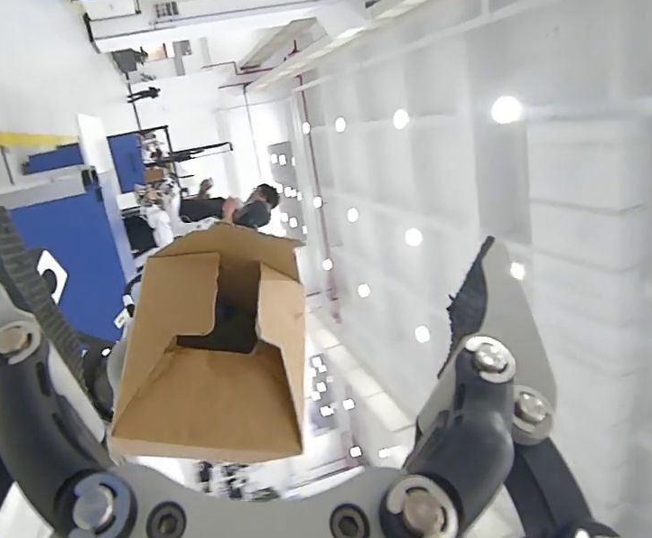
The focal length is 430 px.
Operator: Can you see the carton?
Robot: Yep
